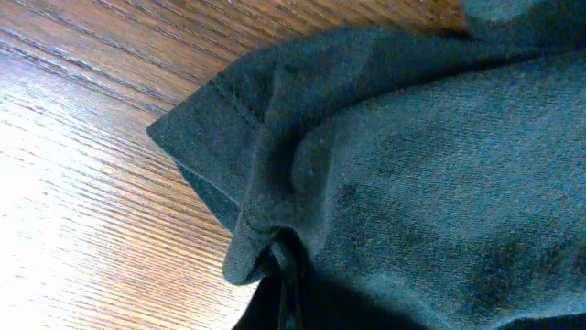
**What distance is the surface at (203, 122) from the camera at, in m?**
0.079 m.

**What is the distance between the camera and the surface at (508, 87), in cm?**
7.6 cm.

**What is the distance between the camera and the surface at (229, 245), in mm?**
88 mm.

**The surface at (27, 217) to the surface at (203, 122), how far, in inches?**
2.3 in.

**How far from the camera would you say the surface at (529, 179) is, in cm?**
8.5 cm.

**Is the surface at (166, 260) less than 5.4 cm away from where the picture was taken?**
No.

